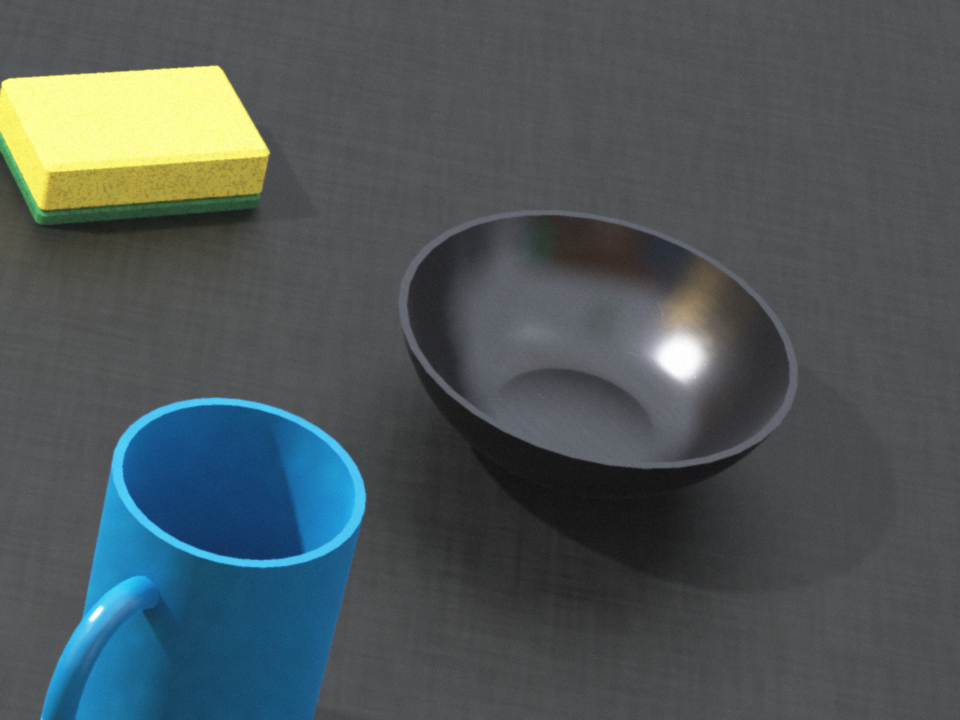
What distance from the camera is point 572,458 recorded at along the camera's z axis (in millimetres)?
1248

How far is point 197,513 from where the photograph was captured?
114.7cm

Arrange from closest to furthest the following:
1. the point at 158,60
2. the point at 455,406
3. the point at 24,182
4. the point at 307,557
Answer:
the point at 307,557 < the point at 455,406 < the point at 24,182 < the point at 158,60

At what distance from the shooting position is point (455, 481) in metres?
1.295

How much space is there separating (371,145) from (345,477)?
35.4cm

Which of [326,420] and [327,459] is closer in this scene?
[327,459]

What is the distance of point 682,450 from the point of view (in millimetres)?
1325

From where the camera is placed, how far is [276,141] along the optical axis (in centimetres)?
143.4

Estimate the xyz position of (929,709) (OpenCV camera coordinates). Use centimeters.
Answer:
(15.2, 11.8, 125.2)

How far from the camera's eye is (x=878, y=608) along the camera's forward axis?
1288 millimetres

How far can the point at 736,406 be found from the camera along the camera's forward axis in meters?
1.329

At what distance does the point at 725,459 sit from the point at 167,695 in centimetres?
25.2

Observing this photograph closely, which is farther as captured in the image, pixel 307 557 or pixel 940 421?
pixel 940 421

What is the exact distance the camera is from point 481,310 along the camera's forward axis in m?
1.347

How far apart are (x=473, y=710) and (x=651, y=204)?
0.310 m

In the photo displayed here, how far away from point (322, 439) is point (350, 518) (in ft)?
0.093

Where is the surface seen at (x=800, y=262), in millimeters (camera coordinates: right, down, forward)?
(124, -38, 1443)
